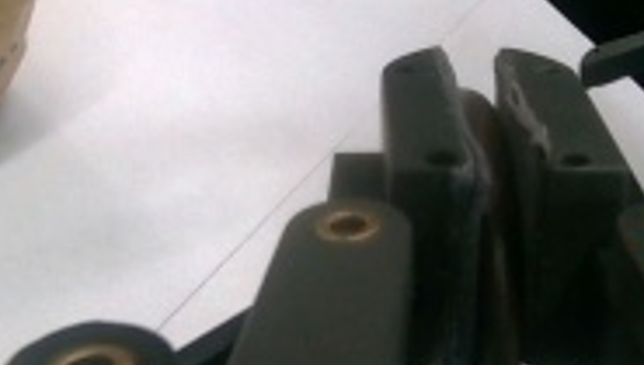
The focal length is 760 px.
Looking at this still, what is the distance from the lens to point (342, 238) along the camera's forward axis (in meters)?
0.081

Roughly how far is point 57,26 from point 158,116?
2.06 inches

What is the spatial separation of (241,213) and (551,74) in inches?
8.34

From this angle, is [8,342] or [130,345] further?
[8,342]

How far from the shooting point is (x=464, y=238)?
0.088 meters

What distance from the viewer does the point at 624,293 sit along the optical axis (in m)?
0.075

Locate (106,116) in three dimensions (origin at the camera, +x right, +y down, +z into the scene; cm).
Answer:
(-8.1, -2.5, 30.2)

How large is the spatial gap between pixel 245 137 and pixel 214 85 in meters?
0.028

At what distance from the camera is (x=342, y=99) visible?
0.378 m

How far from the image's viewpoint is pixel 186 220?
294mm

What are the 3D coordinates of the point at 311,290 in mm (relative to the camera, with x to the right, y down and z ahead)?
(-1, 10, 72)

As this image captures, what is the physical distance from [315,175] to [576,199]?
0.258 metres

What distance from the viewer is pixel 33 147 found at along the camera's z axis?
0.279 meters

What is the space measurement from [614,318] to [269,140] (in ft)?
0.868

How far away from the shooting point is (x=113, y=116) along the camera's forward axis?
30.4 cm

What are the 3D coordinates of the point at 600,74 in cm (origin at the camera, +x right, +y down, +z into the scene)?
(14.2, -5.5, 37.1)

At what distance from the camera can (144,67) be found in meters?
0.326

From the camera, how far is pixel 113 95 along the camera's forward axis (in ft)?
1.017

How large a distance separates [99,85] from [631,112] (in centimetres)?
38.3
